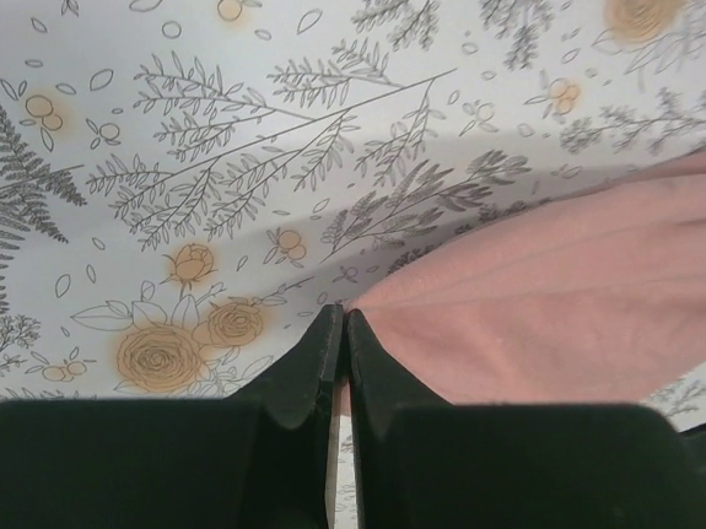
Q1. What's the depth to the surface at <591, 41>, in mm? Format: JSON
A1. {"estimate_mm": 213}

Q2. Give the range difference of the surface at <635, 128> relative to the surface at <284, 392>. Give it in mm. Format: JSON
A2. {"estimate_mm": 160}

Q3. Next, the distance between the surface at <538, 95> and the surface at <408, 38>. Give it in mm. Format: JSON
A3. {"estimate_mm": 69}

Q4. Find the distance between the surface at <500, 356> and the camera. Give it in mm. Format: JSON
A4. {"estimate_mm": 288}

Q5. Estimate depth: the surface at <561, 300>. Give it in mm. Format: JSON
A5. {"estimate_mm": 280}

